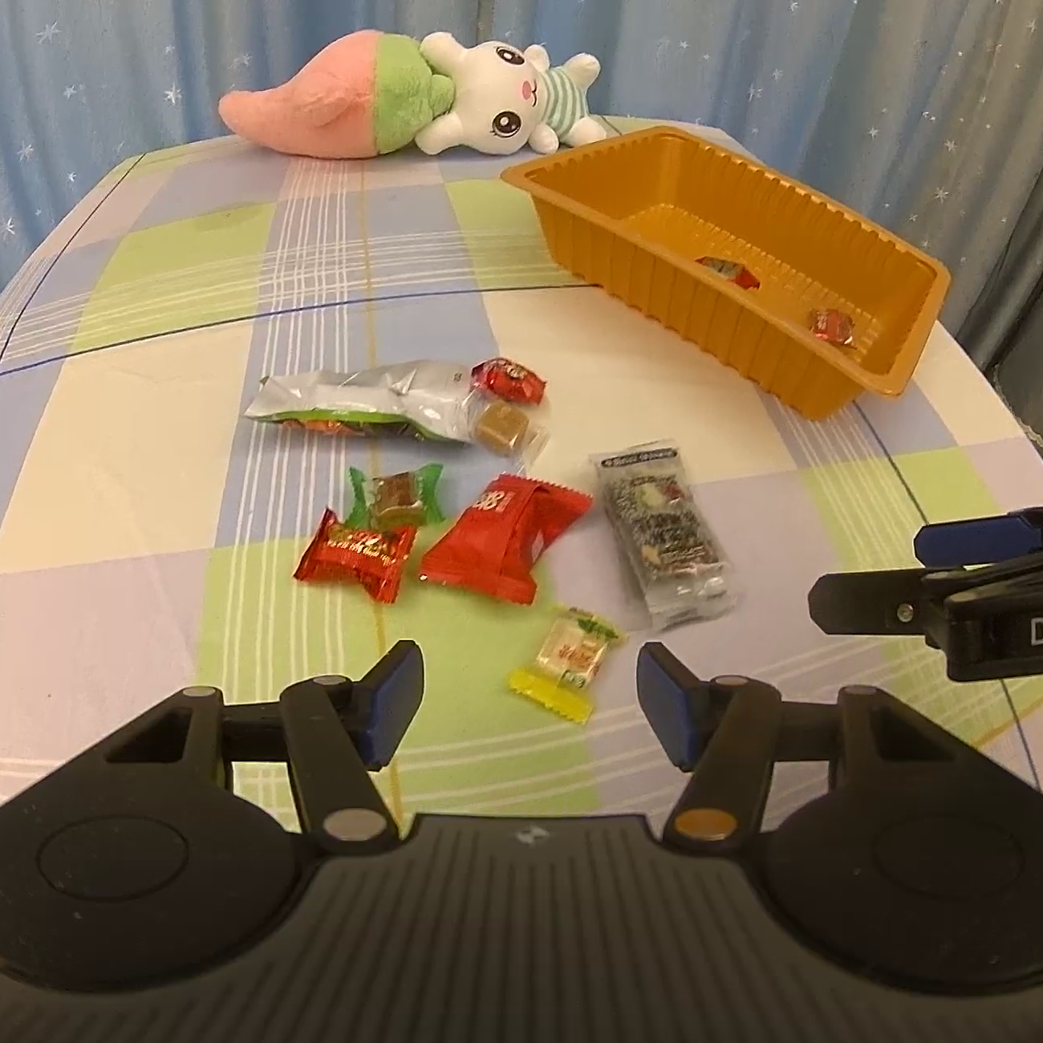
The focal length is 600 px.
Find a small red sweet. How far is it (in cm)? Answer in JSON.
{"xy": [499, 537], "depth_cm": 23.2}
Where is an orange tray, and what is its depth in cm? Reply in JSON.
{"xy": [628, 208], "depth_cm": 43.7}
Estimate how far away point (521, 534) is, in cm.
23.3
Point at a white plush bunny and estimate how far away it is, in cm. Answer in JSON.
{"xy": [513, 99], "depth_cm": 46.6}
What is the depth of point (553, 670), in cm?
21.7
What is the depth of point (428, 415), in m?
0.28
